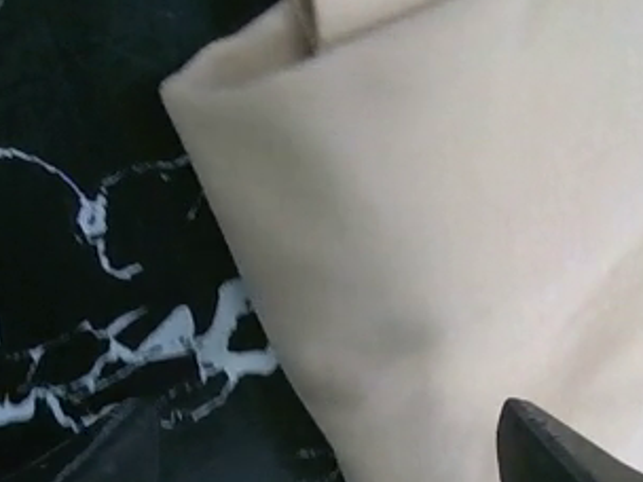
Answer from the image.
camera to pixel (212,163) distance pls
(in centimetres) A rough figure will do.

14 cm.

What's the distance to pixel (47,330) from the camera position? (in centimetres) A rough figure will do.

14 cm.

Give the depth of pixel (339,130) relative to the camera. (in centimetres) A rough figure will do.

14 cm.

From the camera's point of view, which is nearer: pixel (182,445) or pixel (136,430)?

Pixel (136,430).

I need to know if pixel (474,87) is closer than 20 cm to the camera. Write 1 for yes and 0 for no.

1

